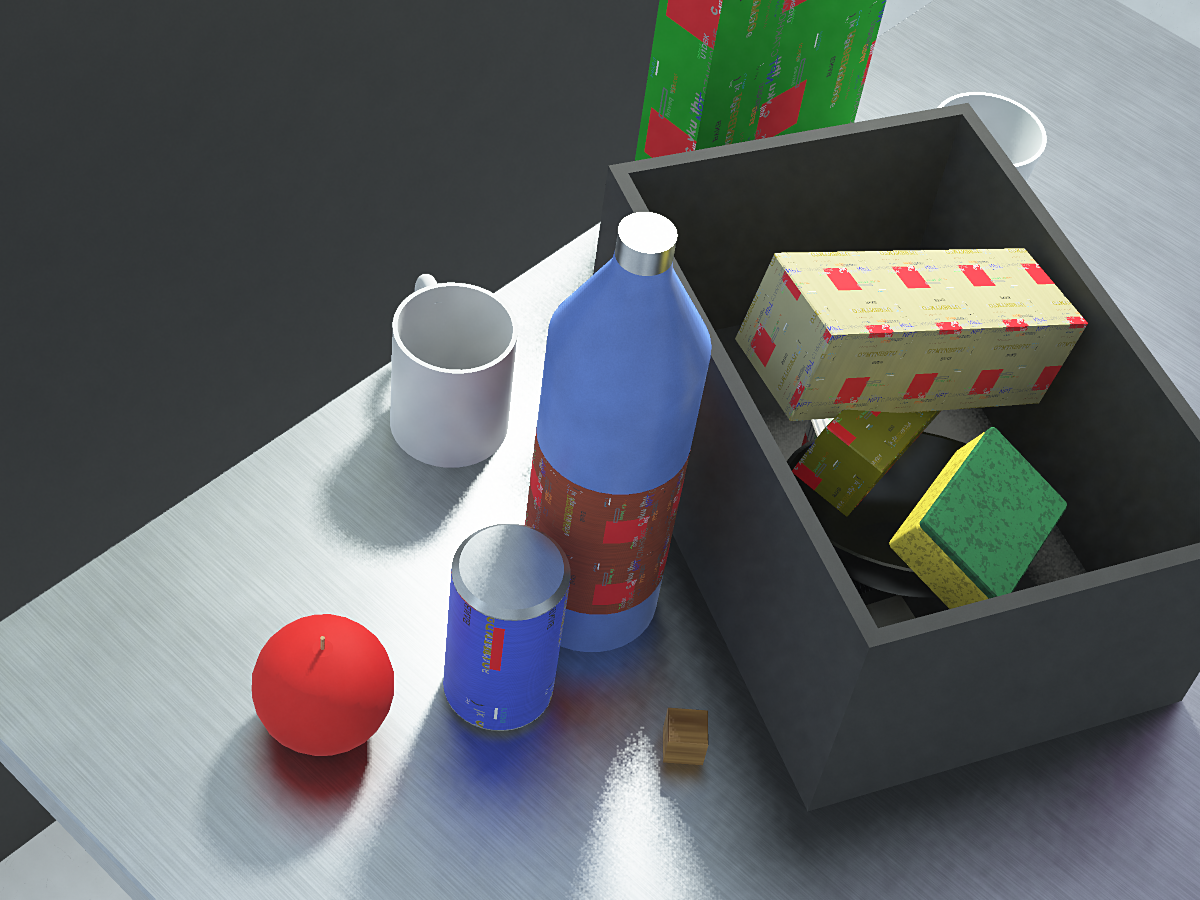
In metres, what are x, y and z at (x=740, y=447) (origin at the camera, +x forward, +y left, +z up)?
(1.079, -0.080, 0.001)

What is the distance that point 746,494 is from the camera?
3.563 ft

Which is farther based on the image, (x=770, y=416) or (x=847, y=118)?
(x=847, y=118)

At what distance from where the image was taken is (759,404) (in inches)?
51.10

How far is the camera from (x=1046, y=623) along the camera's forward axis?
3.360 feet

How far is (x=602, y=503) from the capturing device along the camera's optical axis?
1.044 meters

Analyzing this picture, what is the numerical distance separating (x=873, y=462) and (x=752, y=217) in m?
0.243

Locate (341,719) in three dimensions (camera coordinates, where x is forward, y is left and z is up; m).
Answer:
(1.044, 0.143, -0.149)

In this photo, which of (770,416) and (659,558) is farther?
(770,416)

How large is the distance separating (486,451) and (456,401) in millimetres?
63

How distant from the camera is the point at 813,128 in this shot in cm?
144.0

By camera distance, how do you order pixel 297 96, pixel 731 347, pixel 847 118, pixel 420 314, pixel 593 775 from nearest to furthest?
1. pixel 593 775
2. pixel 420 314
3. pixel 731 347
4. pixel 847 118
5. pixel 297 96

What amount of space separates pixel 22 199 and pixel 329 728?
2.005ft

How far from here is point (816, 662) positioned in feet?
3.414

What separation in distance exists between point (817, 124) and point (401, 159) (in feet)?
1.682

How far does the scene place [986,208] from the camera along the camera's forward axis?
4.118 feet

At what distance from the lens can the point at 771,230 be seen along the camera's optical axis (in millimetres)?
1279
